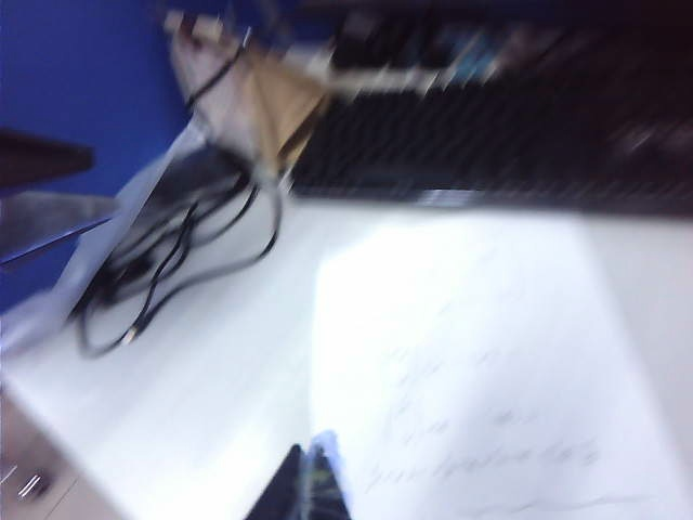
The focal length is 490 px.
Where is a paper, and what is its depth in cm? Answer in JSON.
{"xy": [482, 394], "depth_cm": 31.2}
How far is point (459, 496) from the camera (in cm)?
28.2
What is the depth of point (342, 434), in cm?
33.2
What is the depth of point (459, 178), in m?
0.393
